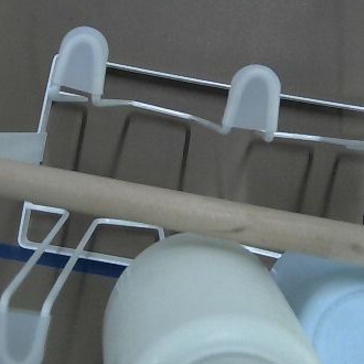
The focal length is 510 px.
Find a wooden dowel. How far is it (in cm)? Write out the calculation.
Position in the image: (151, 204)
Edges: (221, 237), (228, 201)
Size in the image = √((228 - 221)² + (237 - 201)²) = 37 px
Physical size ≈ 1.2 cm
Distance from the camera = focal length × physical size / size in the image = 510 × 1.2 / 37 = 16.5 cm
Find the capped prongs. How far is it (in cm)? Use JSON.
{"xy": [251, 95], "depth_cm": 19.5}
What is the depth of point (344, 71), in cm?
35.1
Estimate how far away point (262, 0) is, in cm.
35.4
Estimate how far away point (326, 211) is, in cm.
34.8
